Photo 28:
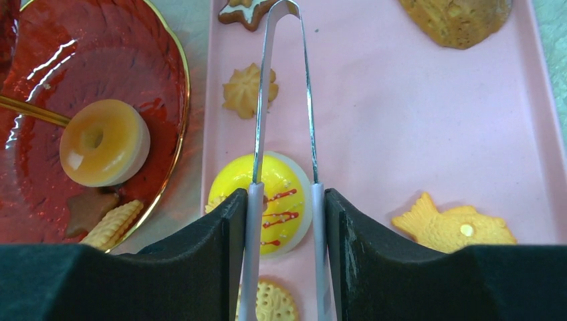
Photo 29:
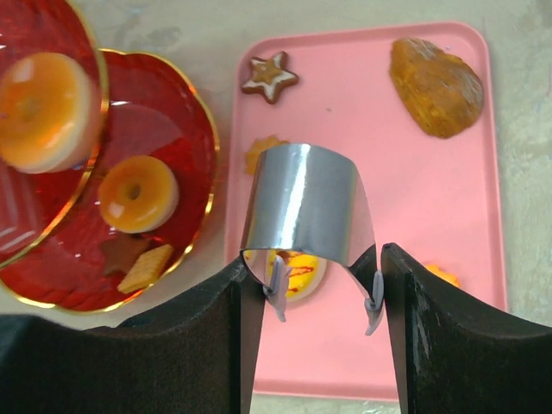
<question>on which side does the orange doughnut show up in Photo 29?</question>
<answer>Left.</answer>
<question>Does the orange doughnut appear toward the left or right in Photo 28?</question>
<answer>Left.</answer>
